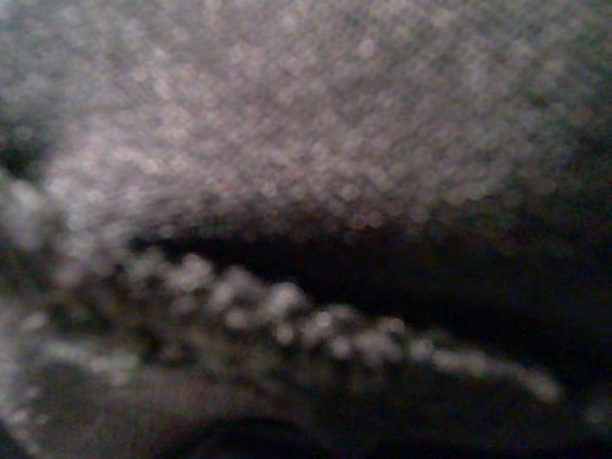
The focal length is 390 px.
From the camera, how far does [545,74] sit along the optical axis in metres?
0.101

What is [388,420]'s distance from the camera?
0.274 feet

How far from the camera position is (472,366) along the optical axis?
0.084 meters

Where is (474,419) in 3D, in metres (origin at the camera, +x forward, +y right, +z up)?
(0.081, 0.035, -0.041)

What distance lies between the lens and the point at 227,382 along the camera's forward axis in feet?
0.294

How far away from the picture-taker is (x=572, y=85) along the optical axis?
100 millimetres

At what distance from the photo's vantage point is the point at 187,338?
9.2cm

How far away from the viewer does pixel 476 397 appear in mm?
82

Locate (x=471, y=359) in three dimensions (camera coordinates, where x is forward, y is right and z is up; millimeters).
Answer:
(85, 36, -29)

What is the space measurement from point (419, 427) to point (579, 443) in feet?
0.103

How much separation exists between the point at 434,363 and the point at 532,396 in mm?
20

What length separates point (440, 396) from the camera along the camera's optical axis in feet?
0.273

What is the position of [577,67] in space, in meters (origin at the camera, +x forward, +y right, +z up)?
(0.097, 0.068, 0.039)

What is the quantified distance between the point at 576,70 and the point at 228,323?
10.7cm

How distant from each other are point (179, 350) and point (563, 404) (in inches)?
3.32

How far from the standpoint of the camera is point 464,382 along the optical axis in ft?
0.273
